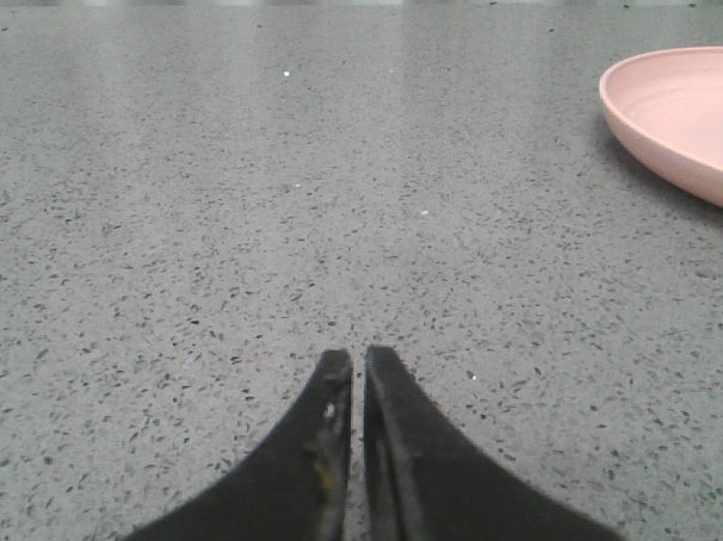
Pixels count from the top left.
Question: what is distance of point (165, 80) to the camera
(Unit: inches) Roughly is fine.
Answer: 16 inches

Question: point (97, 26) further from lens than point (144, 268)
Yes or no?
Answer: Yes

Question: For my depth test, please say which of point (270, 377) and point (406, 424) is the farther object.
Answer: Point (270, 377)

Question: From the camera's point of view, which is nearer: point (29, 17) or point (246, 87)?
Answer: Point (246, 87)

